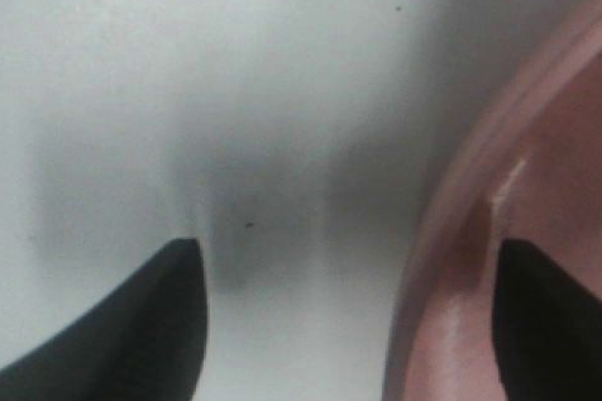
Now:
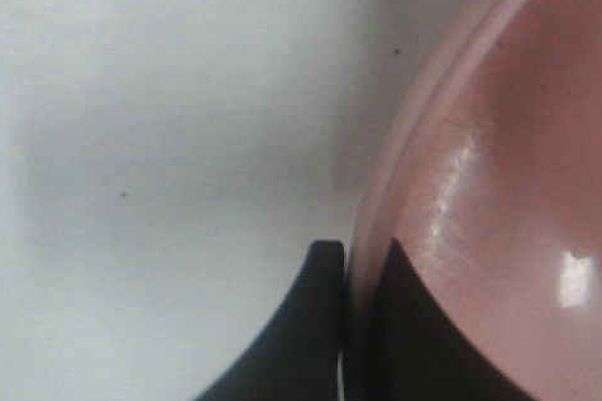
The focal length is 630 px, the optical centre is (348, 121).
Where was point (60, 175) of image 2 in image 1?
[190, 199]
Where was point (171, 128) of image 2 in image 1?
[307, 160]
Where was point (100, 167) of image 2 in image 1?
[231, 195]
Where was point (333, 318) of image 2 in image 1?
on the gripper
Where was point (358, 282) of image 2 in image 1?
on the gripper
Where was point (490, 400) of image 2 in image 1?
on the gripper
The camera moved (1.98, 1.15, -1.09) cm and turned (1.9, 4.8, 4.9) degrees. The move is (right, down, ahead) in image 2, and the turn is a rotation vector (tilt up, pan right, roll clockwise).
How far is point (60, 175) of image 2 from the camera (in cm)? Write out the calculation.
In image 1: (190, 199)
Lens distortion: small
Corrected for the turn = (190, 199) rotated by (-1.9, -4.8, -4.9) degrees = (140, 238)
Shift in x = 140 − 60 = 80 px
Pixels from centre = 140 − 348 = -208 px
Depth = (focal length × move right − pixels from centre × move ahead) ÷ shift = (630 × 1.98 − (-208) × (-1.09)) ÷ 80 = (1247.4 − 226.72) ÷ 80 = 1020.68 ÷ 80 = 12.8 cm
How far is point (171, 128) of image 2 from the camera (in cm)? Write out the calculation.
In image 1: (307, 160)
Lens distortion: small
Corrected for the turn = (307, 160) rotated by (-1.9, -4.8, -4.9) degrees = (258, 187)
Shift in x = 258 − 171 = 87 px
Pixels from centre = 258 − 348 = -90 px
Depth = (focal length × move right − pixels from centre × move ahead) ÷ shift = (630 × 1.98 − (-90) × (-1.09)) ÷ 87 = (1247.4 − 98.1) ÷ 87 = 1149.3 ÷ 87 = 13.2 cm
